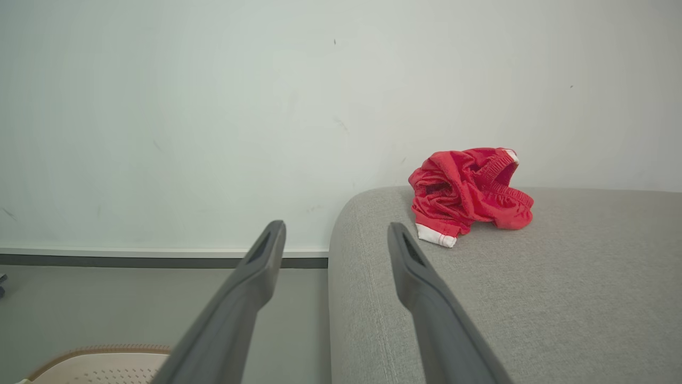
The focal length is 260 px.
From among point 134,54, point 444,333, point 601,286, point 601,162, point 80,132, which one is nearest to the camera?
point 444,333

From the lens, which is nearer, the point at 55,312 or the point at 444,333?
the point at 444,333

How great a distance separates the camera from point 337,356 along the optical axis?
328 mm

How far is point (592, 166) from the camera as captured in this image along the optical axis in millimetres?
681

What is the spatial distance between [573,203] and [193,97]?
757mm

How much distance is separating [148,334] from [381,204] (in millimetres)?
610

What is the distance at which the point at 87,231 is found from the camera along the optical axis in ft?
2.312

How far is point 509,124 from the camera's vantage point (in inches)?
24.36

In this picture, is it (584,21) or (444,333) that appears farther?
(584,21)

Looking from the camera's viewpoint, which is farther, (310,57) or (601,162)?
(601,162)

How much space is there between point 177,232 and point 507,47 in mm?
929

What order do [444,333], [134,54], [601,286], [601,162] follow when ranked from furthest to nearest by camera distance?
[601,162] > [134,54] > [601,286] > [444,333]

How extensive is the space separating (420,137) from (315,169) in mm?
269

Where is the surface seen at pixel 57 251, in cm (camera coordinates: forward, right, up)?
(71.7, -82.3, -11.2)

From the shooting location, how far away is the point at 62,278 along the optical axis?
709 mm

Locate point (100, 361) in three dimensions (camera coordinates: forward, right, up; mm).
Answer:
(406, -395, -245)

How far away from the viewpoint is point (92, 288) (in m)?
0.691

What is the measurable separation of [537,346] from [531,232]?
17.8 cm

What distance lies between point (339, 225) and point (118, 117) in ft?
1.811

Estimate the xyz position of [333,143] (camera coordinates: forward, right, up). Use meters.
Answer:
(0.625, -0.016, 0.166)

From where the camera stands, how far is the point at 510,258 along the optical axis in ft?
1.018

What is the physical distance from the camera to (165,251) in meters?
0.746

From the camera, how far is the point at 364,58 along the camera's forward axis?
53.8cm
